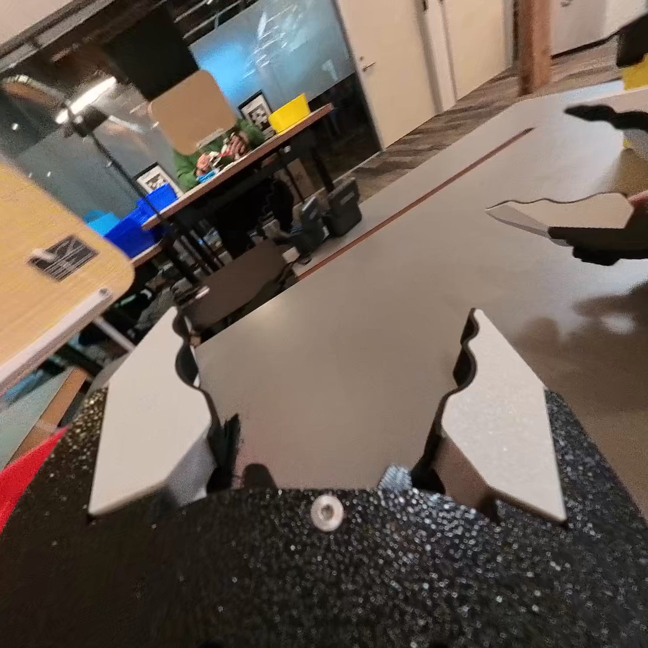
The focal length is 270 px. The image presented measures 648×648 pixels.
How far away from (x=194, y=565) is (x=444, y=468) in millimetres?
57

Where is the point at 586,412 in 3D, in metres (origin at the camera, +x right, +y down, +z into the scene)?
(0.178, 0.060, 0.184)

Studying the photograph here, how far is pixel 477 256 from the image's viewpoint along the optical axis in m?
0.343

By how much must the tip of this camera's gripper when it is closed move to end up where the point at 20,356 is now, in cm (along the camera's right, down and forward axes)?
(-35.8, 5.3, 16.8)

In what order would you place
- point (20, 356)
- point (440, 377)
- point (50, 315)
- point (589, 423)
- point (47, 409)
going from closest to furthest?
1. point (589, 423)
2. point (440, 377)
3. point (20, 356)
4. point (50, 315)
5. point (47, 409)

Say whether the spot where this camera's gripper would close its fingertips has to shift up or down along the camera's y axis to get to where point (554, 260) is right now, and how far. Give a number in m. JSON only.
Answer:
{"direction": "up", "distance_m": 0.052}

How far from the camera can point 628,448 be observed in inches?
6.43

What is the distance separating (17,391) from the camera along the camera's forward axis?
10.171 ft

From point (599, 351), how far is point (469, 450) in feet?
0.742

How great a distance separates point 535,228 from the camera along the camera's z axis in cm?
21.4

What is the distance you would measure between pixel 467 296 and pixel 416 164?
10.047 feet

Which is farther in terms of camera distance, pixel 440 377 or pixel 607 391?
pixel 440 377

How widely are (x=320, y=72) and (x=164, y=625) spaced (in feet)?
14.264

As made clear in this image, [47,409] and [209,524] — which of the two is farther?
[47,409]

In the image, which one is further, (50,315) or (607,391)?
(50,315)

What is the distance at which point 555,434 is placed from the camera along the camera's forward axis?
0.068 meters

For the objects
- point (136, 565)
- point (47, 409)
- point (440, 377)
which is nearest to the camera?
point (136, 565)

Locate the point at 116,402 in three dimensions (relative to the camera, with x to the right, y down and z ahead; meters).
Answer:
(-0.057, 0.022, 0.075)

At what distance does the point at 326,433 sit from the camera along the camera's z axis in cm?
26.3

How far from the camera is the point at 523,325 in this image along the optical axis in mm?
249

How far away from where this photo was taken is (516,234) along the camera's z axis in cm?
33.8

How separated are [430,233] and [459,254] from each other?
87 millimetres

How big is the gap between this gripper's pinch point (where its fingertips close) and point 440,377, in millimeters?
159

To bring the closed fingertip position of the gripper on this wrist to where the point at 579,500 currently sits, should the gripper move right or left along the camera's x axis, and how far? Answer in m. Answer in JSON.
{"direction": "right", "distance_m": 0.052}

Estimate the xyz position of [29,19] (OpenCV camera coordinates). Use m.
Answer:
(-2.508, -2.595, 2.319)

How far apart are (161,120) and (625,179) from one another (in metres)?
1.662

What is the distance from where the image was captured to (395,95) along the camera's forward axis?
3542 mm
